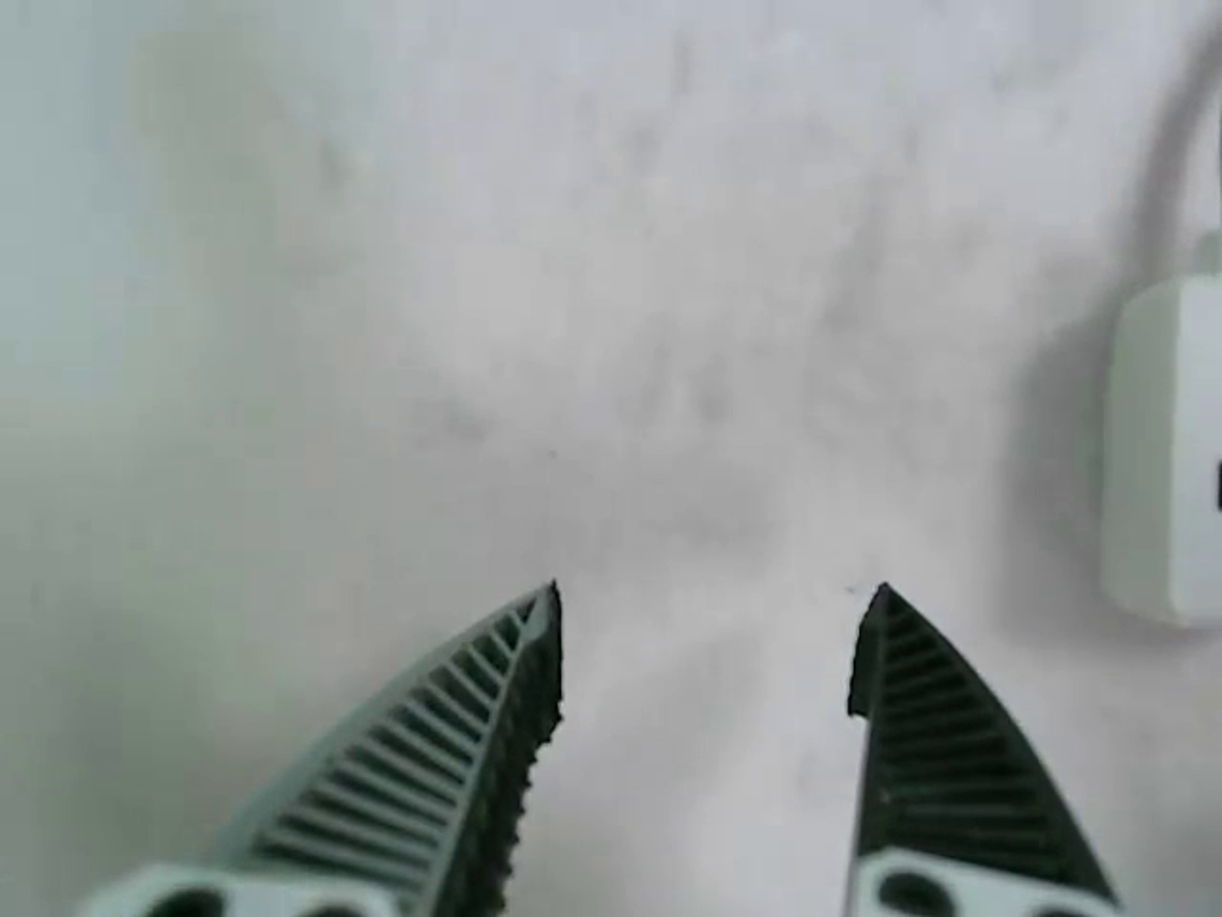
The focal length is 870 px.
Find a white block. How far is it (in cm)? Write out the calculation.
Location: (1167, 449)
Edges: (1161, 285), (1161, 618)
Span in the image = 618 - 285 = 333 px
Physical span ≈ 4.7 cm
Distance from the camera = focal length × physical span / span in the image = 870 × 4.7 / 333 = 12.3 cm
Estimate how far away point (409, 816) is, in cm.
8.7
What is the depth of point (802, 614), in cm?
13.5
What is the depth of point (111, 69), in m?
0.142
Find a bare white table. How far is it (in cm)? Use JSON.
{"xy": [573, 289], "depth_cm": 13.5}
